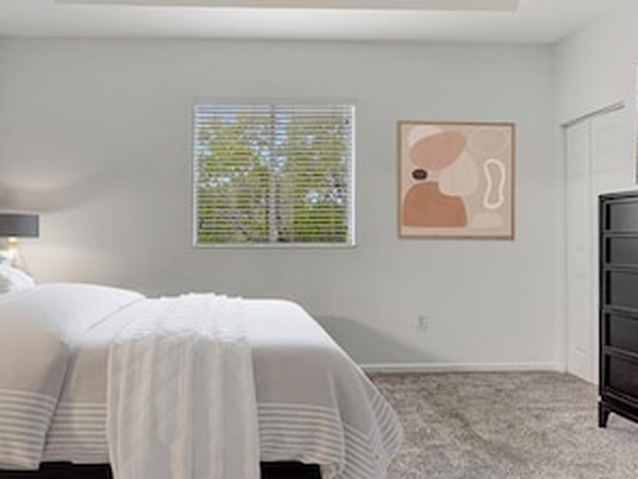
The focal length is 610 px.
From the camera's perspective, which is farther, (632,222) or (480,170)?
(480,170)

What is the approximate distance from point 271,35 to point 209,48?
19.3 inches

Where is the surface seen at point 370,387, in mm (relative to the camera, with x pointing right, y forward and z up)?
(154, 1884, -464)

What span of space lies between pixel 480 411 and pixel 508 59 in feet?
9.25

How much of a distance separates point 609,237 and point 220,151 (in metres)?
2.76

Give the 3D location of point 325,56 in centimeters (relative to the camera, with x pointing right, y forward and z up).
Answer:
(3, 486, 139)

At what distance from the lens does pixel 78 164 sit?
4564 millimetres

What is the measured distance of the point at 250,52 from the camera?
4.78 m

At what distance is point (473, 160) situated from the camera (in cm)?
496

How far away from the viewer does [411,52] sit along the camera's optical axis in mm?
4946

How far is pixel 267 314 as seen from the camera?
97.9 inches

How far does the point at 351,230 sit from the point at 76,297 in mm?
2849

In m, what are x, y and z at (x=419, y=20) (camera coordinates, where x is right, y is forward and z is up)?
(0.68, 4.43, 1.50)

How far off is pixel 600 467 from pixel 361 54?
11.0 ft

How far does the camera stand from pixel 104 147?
181 inches

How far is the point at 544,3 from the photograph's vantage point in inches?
167

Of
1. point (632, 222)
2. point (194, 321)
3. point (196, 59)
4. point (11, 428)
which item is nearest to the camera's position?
point (11, 428)

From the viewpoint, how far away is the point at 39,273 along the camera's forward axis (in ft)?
14.7

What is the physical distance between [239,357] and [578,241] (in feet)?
12.3

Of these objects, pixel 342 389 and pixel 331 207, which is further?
pixel 331 207

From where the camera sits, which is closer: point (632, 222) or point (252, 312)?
point (252, 312)

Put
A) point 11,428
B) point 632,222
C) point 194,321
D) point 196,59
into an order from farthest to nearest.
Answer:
point 196,59, point 632,222, point 194,321, point 11,428

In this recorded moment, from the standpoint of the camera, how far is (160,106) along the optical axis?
15.3ft
